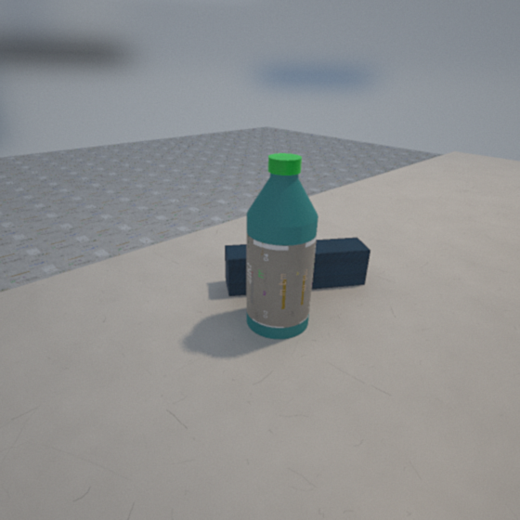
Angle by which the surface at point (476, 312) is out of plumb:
90°
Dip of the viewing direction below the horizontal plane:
27°
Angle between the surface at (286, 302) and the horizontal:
90°
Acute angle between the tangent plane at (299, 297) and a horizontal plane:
90°
